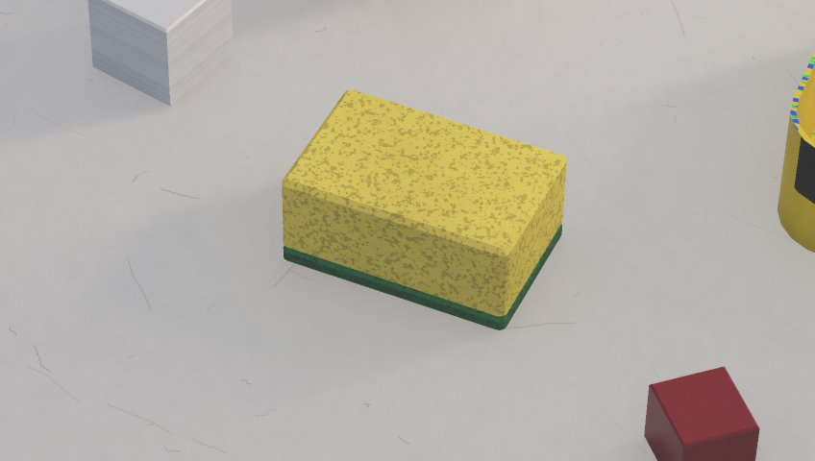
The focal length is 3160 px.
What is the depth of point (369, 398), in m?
1.109
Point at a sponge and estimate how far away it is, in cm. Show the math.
Pixel: (424, 208)
Opposite edges: (293, 164), (552, 250)
Span in the image = sqrt((552 - 293)**2 + (250 - 164)**2) = 273 px
Real span ~ 10.1 cm
Distance from the camera = focal length * real span / span in the image = 3160 * 10.1 / 273 = 116.9 cm
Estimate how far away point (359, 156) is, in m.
1.139
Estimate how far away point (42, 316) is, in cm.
113.5
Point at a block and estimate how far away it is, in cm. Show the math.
Pixel: (700, 420)
Opposite edges: (646, 413), (751, 413)
Span in the image = 751 - 646 = 105 px
Real span ~ 3.8 cm
Distance from the camera = focal length * real span / span in the image = 3160 * 3.8 / 105 = 114.4 cm
